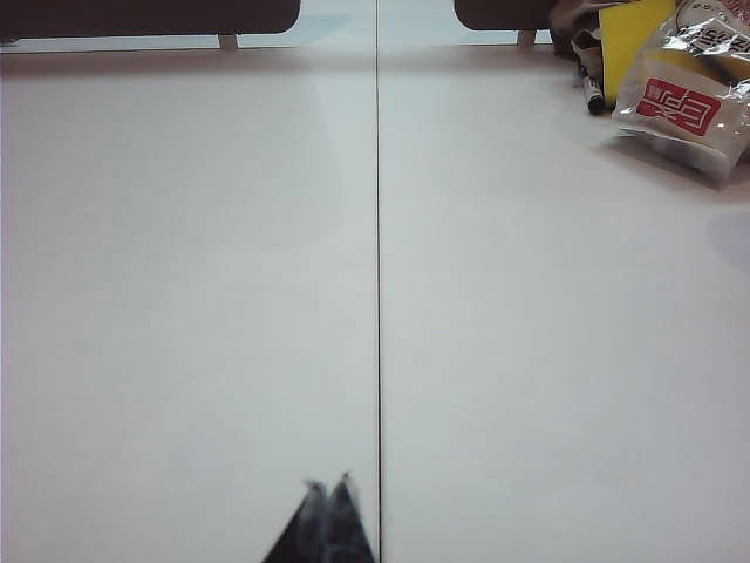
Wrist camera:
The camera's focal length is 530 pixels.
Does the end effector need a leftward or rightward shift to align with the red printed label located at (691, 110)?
right
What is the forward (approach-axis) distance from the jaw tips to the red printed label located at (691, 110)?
357 mm
